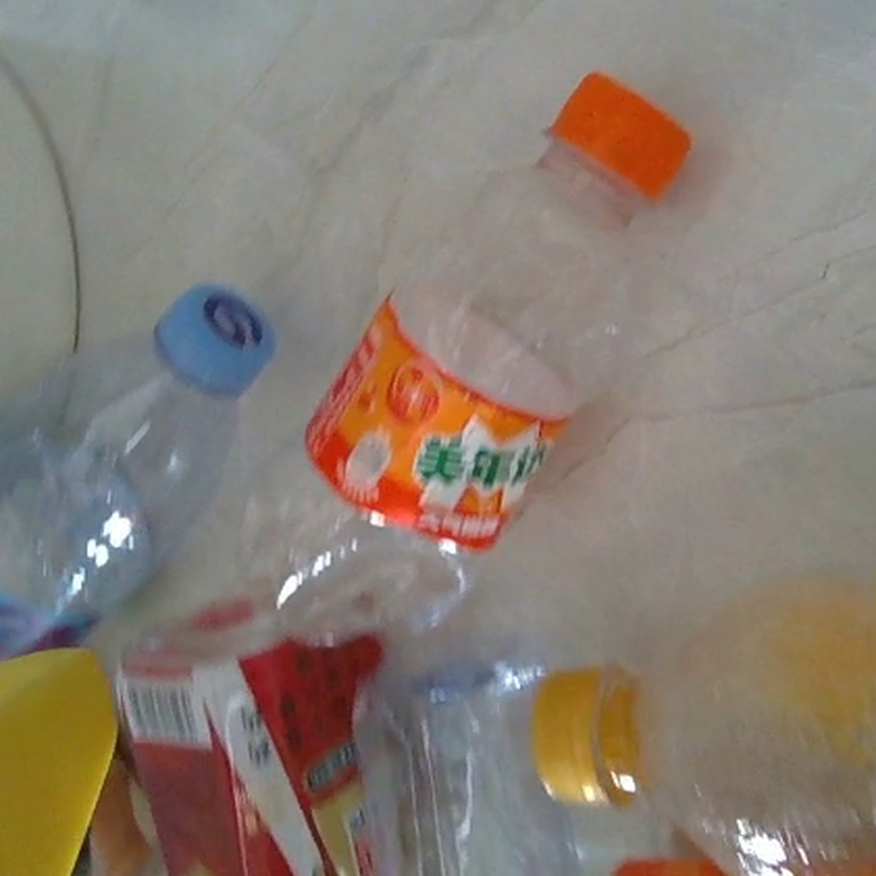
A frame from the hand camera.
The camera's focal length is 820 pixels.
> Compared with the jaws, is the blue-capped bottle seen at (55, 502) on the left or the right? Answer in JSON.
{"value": "left"}
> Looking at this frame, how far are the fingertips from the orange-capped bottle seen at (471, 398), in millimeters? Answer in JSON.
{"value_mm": 93}
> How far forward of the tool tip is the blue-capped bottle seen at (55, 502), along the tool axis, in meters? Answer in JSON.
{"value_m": 0.147}
